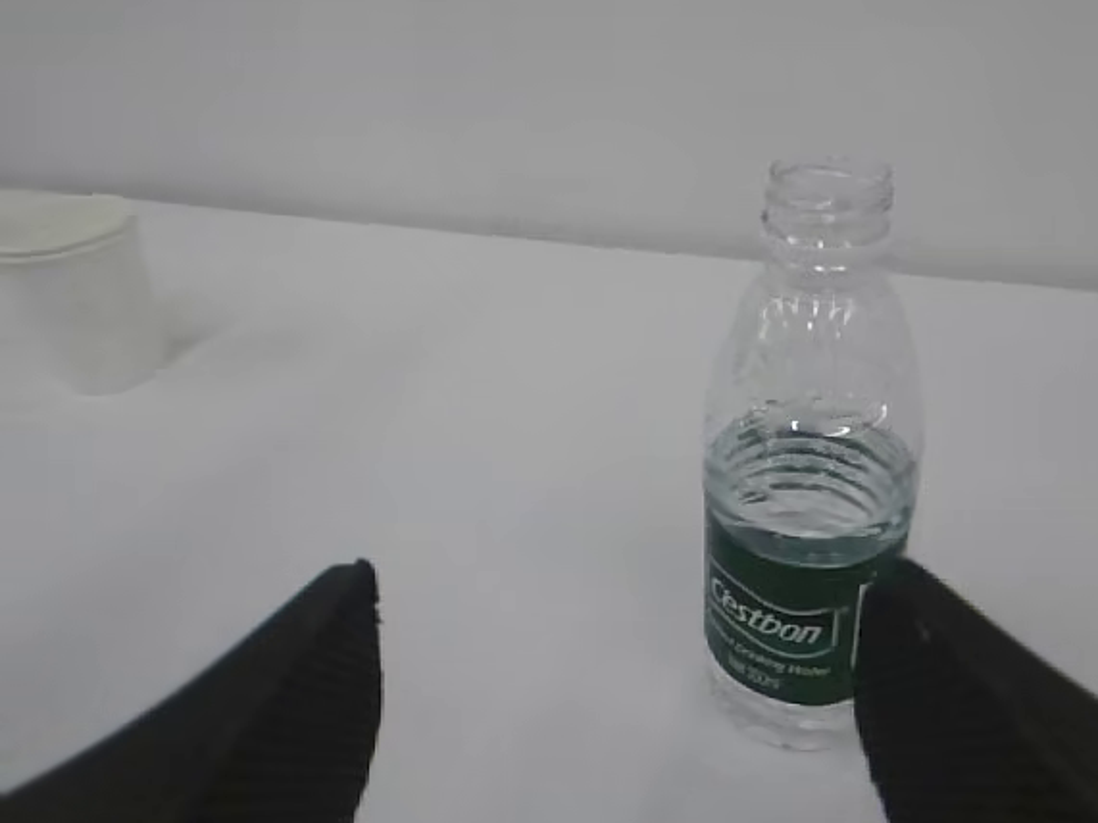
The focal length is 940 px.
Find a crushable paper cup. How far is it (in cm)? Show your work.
Position in the image: (79, 316)
Endpoints: (81, 197), (81, 393)
Apparent span = 393 - 197 = 196 px
Physical span ≈ 9.9 cm
Distance from the camera = focal length × physical span / apparent span = 940 × 9.9 / 196 = 47.5 cm
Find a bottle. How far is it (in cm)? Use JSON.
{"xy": [814, 410], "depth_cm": 23.7}
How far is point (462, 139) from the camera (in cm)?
62.8
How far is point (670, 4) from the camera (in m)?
0.536
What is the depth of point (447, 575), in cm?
36.5
